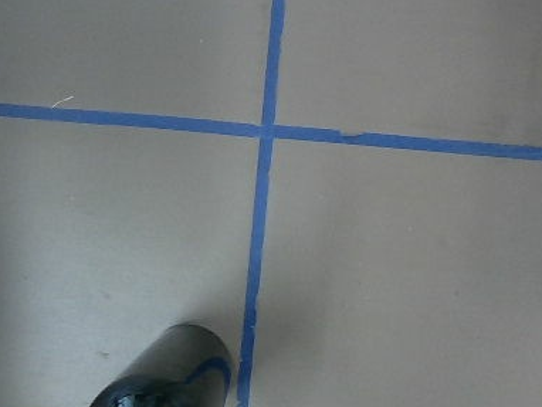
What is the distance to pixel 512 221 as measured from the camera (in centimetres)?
48.7

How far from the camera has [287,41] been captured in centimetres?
49.0

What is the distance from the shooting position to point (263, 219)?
0.494 metres

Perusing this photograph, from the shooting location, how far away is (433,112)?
48.7cm

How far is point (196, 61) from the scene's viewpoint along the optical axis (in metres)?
0.493

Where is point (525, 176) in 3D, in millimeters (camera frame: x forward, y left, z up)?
(485, -189, 20)

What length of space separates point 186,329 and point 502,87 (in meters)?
0.294

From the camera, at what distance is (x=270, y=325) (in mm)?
496

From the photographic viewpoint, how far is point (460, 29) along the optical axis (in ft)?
1.589

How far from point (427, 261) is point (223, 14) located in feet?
0.786

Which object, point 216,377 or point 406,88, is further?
point 406,88

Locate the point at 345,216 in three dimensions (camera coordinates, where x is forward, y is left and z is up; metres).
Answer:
(0.491, -0.056, -0.010)

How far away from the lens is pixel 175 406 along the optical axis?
34.3 centimetres

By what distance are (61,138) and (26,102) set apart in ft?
0.125

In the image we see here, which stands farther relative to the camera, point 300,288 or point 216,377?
point 300,288

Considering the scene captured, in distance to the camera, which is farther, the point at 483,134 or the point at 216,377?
the point at 483,134

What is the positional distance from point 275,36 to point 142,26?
10.0 cm

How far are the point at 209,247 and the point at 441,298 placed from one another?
0.587 ft

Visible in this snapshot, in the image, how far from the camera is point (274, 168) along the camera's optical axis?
19.39 inches

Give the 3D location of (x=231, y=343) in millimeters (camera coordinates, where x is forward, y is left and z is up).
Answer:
(497, 30, -107)

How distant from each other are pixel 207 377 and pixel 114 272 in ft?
0.441
